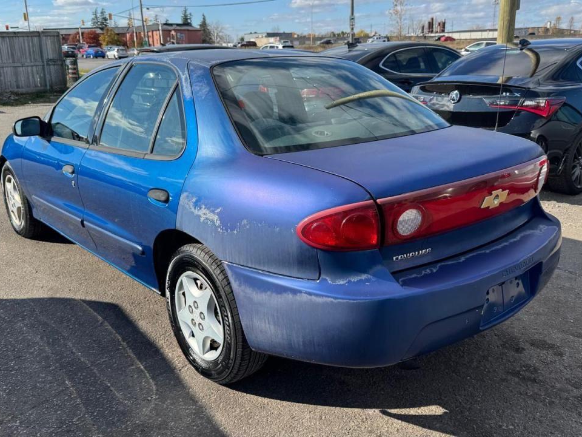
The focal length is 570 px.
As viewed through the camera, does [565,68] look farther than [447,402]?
Yes

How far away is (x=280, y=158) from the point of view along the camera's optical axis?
253cm

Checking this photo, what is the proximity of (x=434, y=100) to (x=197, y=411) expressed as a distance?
462 cm

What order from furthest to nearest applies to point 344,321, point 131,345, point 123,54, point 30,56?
point 123,54 > point 30,56 > point 131,345 > point 344,321

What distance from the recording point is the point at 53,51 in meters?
19.9

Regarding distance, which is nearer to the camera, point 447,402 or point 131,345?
point 447,402

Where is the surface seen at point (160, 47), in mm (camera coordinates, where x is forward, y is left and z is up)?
(4295, 973, 1278)

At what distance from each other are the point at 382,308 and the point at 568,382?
1.32m

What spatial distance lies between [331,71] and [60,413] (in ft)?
7.56

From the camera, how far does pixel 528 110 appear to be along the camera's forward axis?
558cm

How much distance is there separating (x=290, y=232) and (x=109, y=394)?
1.32m

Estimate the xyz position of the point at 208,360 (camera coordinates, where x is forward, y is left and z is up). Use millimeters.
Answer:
(2845, 410, -705)

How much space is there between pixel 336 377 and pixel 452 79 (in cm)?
429

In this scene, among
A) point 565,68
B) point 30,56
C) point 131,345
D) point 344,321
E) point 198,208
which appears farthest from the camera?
point 30,56

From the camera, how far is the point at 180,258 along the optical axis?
9.13 ft

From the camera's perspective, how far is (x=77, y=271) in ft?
14.3

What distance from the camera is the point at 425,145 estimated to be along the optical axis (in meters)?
2.71

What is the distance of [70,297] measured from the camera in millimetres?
3904

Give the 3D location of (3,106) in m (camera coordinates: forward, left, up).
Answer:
(16.33, 8.16, 3.18)

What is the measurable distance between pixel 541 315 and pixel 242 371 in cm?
196

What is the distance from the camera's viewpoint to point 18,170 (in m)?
4.62

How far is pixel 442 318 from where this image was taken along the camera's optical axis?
2.29 metres
